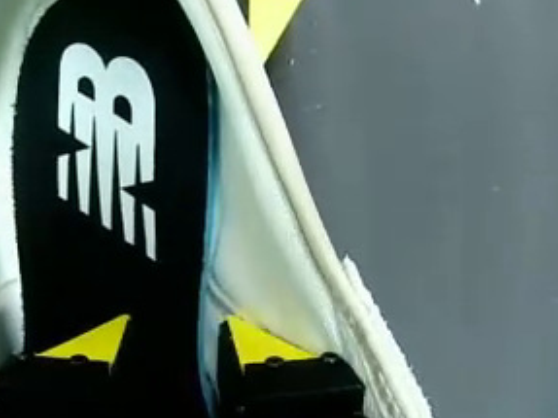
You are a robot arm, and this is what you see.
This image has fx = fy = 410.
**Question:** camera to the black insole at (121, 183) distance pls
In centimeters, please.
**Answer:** 11.0 cm

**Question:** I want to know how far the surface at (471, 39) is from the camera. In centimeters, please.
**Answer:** 16.4 cm

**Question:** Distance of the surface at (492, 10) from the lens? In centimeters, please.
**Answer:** 16.6 cm

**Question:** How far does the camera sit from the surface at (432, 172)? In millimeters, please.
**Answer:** 166 mm

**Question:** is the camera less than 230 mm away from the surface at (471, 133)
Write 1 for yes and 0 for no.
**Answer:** 1

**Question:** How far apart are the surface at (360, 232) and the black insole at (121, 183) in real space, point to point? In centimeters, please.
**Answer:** 9.4 cm

